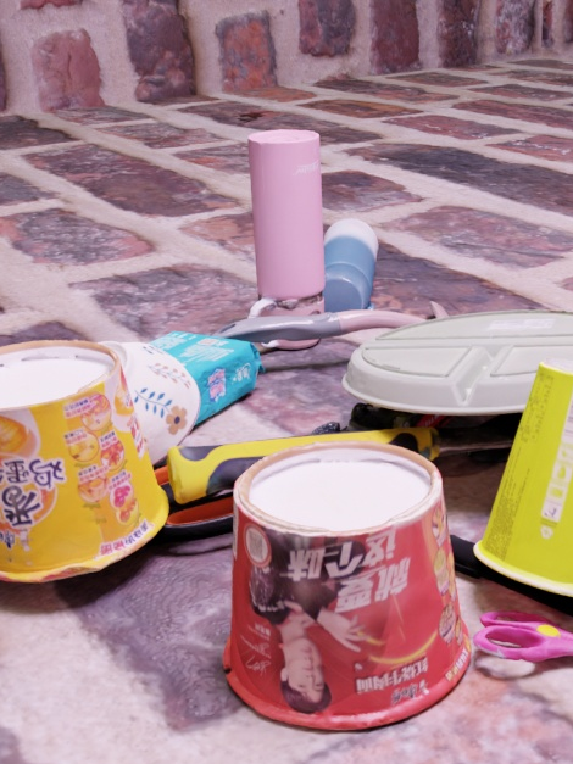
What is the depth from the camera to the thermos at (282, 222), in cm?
104.2
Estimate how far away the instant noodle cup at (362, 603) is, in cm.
59.9
